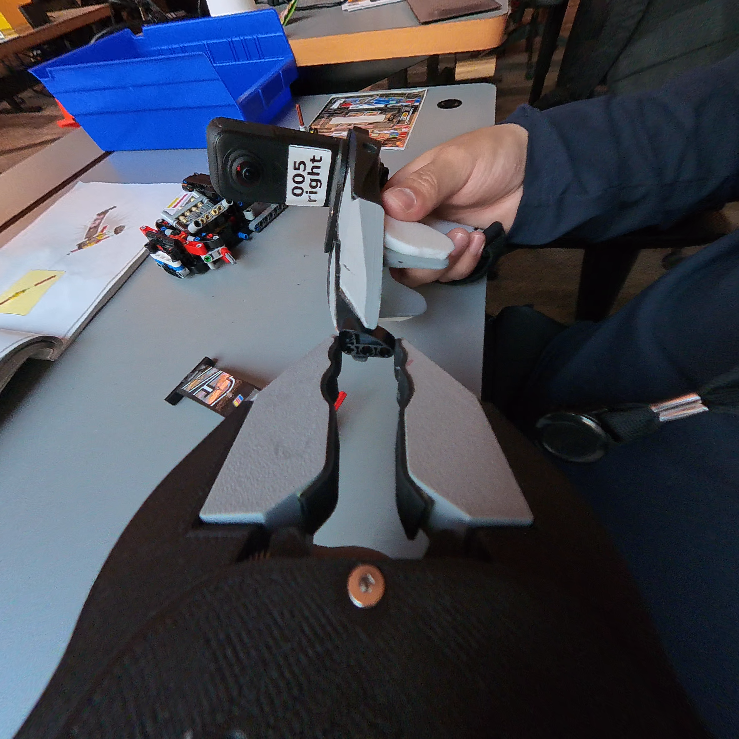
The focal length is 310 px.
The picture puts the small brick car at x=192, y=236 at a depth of 0.29 meters.
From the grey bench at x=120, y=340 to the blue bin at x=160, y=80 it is 0.37 meters.
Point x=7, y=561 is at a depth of 0.17 meters.
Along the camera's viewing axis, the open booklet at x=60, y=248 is 0.34 meters out.
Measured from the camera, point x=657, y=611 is 0.13 meters away.
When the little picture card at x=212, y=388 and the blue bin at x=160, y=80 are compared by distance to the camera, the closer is the little picture card.
